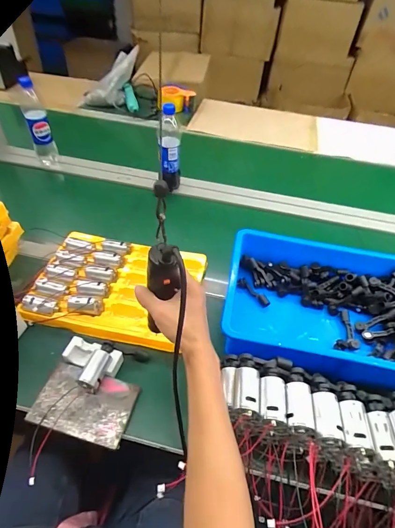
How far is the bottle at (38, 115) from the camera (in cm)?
87.7
